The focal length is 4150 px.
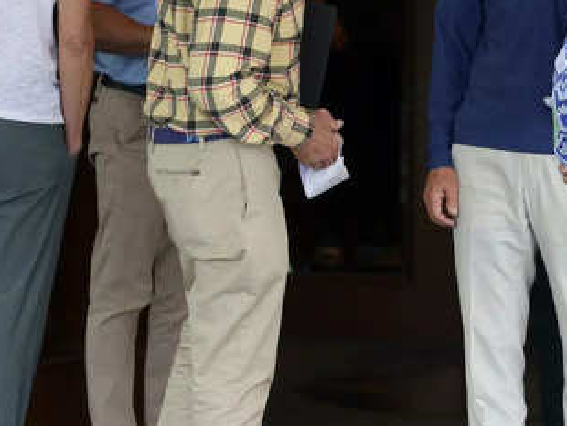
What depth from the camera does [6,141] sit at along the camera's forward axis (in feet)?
33.8

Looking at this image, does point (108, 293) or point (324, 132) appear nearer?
point (324, 132)

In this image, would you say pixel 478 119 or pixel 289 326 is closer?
pixel 478 119

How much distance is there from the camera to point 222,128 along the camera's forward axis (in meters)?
8.83

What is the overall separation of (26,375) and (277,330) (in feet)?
5.30

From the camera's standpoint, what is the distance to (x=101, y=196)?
458 inches

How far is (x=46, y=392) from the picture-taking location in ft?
39.2

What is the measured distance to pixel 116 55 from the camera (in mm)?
11536

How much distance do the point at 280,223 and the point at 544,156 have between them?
2.24 ft

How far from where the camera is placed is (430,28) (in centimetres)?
1784

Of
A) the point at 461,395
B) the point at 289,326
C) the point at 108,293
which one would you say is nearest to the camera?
the point at 108,293

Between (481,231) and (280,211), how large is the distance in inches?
23.2

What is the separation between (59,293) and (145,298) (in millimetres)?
712

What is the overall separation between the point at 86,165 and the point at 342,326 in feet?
19.6

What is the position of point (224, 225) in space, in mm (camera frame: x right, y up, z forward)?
(-127, -27, 8891)

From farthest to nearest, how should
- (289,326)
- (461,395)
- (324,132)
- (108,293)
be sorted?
(289,326) > (461,395) > (108,293) > (324,132)

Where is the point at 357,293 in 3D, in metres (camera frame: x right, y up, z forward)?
(0.32, -0.35, 18.18)

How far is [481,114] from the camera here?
9.51 meters

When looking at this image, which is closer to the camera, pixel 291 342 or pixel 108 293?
pixel 108 293

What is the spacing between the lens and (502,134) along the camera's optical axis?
9426 mm

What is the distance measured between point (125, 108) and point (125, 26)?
31cm

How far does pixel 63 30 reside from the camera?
10373 millimetres

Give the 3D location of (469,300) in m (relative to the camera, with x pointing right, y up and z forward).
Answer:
(0.43, -0.20, 9.56)
